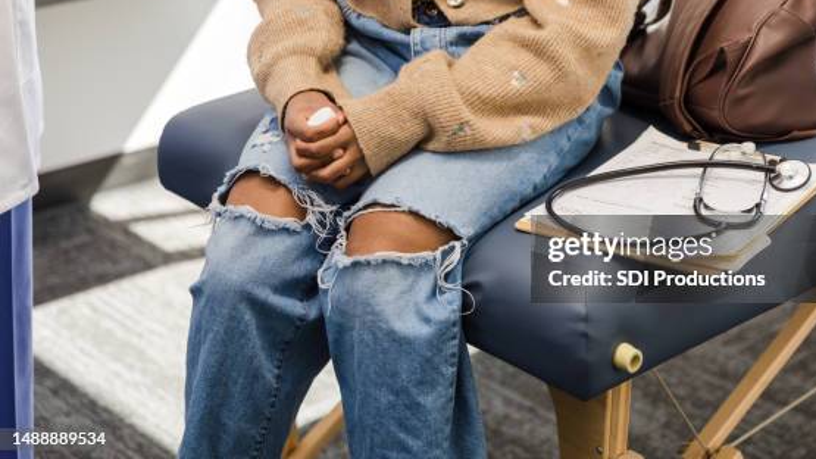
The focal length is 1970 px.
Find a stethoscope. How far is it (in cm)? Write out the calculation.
Pixel: (703, 211)
Edges: (547, 199), (809, 178)
Size in the image = sqrt((809 - 547)^2 + (199 - 178)^2) = 263 px
Physical size: about 33.4 cm
Distance from the camera = focal length * physical size / size in the image = 1970 * 33.4 / 263 = 250.2 cm
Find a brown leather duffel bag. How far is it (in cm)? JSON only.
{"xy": [753, 24], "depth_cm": 258.9}
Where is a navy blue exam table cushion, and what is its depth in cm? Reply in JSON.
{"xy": [506, 253], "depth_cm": 240.4}
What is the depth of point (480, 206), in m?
2.441
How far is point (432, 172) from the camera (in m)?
2.460
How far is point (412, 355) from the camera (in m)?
2.336
